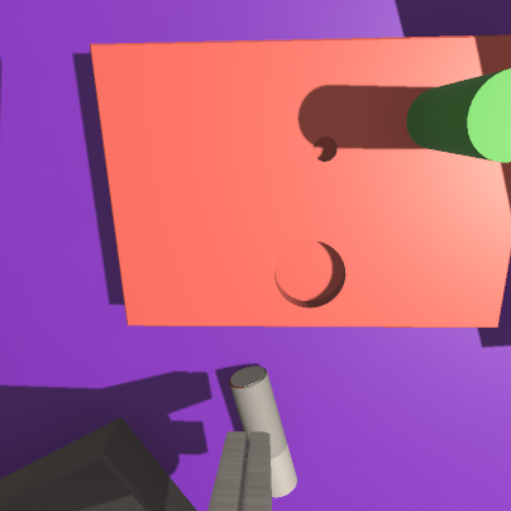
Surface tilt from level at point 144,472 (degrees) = 90°
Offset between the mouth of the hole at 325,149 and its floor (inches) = 0.2 in
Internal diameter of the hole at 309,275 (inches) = 0.8 in
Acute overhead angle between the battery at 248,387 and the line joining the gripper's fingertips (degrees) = 76°
